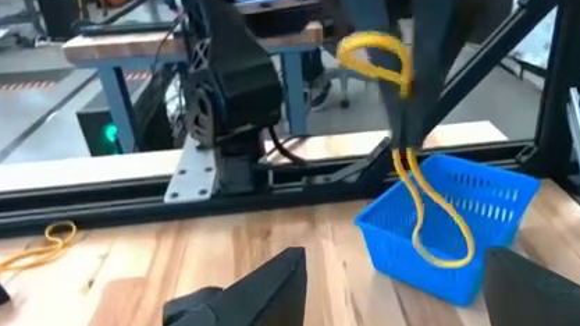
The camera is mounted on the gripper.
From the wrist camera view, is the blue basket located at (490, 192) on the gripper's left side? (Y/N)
N
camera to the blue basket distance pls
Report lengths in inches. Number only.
17.8
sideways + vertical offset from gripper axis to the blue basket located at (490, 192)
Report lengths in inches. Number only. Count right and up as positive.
(4.7, -4.0)
